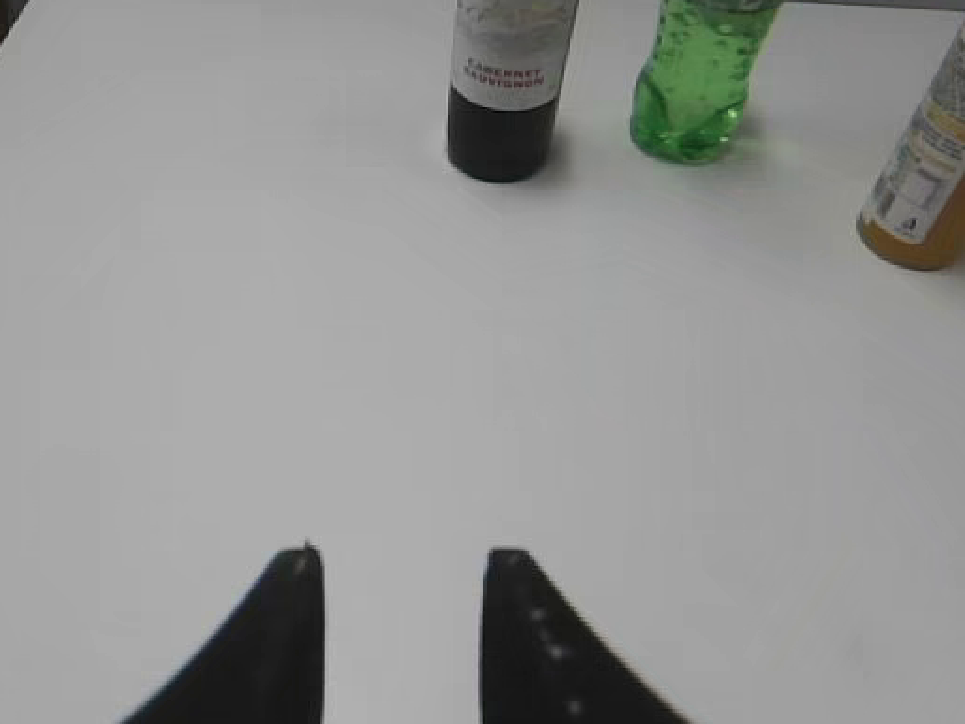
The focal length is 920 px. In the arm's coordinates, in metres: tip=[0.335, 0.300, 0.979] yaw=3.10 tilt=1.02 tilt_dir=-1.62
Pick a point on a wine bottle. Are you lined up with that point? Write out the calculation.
Wine bottle: at (508, 53)
Spot straight below the gripper: below the picture
Gap right in the picture ≈ 0.058 m
Gap up in the picture ≈ 0.368 m
Picture right, in the arm's axes = (cos(yaw), sin(yaw)) = (cos(3.10), sin(3.10)) = (-0.999, 0.042)
Picture up, in the arm's axes = (-sin(yaw), cos(yaw)) = (-0.042, -0.999)
Move = gap right × picture right + gap up × picture up = 0.058 × (-0.999, 0.042) + 0.368 × (-0.042, -0.999) = (-0.073, -0.365) m
New position = tip + move = (0.335, 0.300) + (-0.073, -0.365) = (0.262, -0.065) m
Distance to move = √((-0.073)² + (-0.365)²) = 0.372 m
Lined up (within 0.02 m)? 0.372 ≥ 0.02, so no
